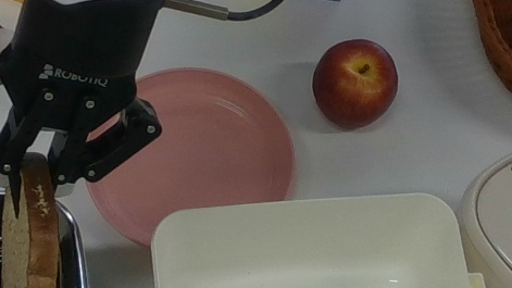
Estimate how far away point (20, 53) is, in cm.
55.1
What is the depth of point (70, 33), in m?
0.52
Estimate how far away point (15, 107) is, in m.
0.57
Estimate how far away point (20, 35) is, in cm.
54.3
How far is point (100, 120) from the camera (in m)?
0.59
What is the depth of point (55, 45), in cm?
52.9
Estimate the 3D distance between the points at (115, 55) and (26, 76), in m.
0.06
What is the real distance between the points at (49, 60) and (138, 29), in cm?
5.2
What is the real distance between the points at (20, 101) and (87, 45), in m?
0.07
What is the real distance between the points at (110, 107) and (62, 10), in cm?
8.2
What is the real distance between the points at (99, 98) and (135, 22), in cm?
6.5
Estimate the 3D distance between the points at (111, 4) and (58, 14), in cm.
2.9
